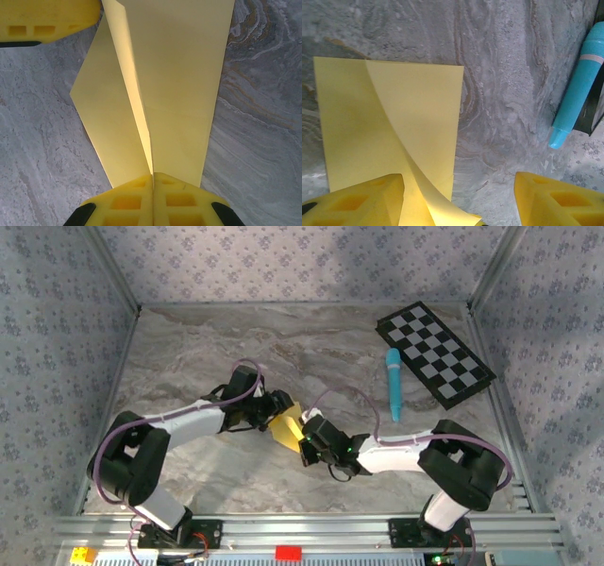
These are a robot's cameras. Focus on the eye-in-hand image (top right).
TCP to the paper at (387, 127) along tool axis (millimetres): 33
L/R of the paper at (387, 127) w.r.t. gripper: left
